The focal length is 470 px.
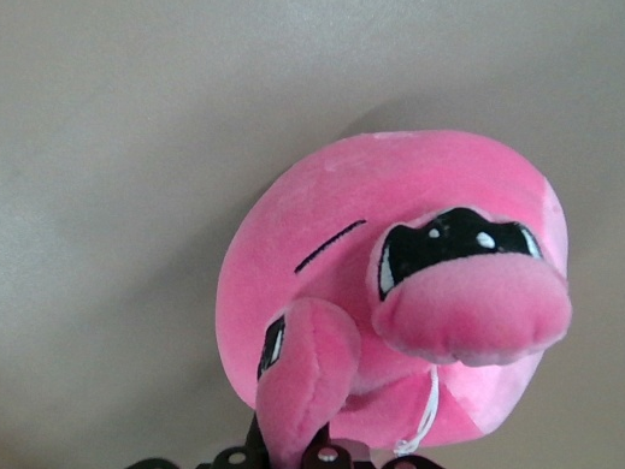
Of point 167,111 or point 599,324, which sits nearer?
point 167,111

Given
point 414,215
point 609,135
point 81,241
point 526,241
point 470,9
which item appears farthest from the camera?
point 81,241

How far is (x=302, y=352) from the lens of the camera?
14.4 cm

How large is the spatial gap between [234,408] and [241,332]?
6.81 inches

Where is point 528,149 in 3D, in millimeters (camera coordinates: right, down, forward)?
(132, -52, 283)

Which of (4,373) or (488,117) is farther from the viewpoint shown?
(4,373)

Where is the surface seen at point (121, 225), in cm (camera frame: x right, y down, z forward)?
(-12.3, -0.6, 30.3)

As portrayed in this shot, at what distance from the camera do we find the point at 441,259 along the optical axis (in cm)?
15.4

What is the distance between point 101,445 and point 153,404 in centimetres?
6.2

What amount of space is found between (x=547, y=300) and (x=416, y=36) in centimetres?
17.8

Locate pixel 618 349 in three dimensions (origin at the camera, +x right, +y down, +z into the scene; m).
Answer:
(0.224, 0.084, 0.331)

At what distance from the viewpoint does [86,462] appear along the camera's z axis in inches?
14.68

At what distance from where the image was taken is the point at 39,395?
35.1 cm

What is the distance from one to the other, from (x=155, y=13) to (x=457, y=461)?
15.07 inches

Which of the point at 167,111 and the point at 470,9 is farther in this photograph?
the point at 167,111

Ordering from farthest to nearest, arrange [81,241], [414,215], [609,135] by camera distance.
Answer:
[81,241] > [609,135] > [414,215]

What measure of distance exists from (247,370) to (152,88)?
17.2 centimetres

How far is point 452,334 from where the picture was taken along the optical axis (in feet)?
0.475

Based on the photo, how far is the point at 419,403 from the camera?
0.178 meters

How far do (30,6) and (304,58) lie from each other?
0.151m

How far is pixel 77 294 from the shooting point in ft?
1.052

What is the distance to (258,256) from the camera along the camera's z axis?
20.4cm

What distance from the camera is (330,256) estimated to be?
0.189 m
